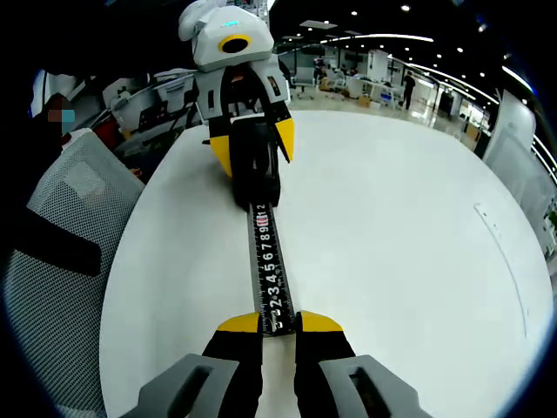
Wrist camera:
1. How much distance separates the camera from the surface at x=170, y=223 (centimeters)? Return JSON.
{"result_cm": 19.6}
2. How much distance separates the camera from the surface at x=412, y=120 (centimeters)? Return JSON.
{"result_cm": 280.4}
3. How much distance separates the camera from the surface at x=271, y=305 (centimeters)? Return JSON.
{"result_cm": 12.0}
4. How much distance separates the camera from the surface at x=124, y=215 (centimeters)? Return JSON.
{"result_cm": 22.0}
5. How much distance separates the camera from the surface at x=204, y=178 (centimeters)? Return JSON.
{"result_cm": 25.3}
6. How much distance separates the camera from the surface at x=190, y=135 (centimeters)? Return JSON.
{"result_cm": 40.0}
